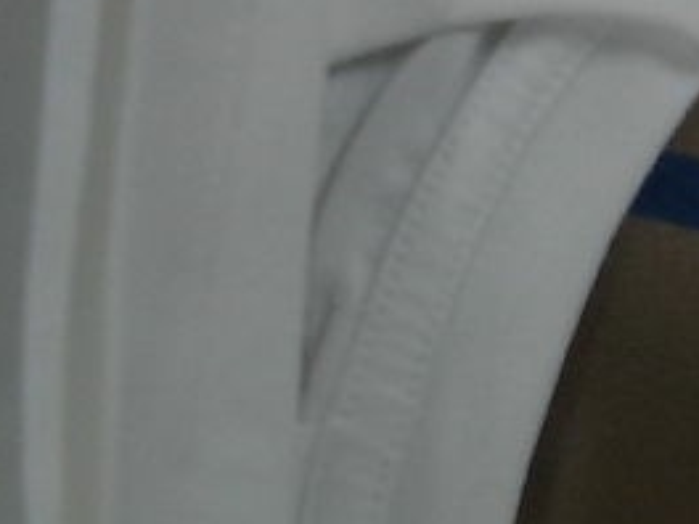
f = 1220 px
true distance the surface at (x=281, y=99) to the surface at (x=96, y=178): 2.4 cm
distance from the surface at (x=109, y=186) to the surface at (x=229, y=178): 1.4 cm
the surface at (x=393, y=284) → the surface at (x=319, y=385) length: 1.5 cm
